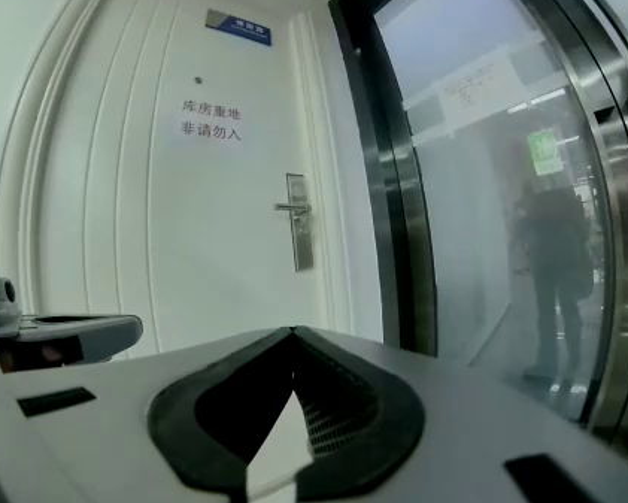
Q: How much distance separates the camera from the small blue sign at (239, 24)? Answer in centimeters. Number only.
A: 60.2
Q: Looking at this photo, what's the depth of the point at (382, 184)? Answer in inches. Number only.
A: 35.7
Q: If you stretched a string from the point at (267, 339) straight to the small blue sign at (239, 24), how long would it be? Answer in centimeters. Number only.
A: 110.9
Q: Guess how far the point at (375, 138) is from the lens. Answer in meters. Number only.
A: 0.900
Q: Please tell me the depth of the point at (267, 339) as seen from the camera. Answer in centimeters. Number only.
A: 10.4
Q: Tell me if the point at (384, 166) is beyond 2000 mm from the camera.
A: no
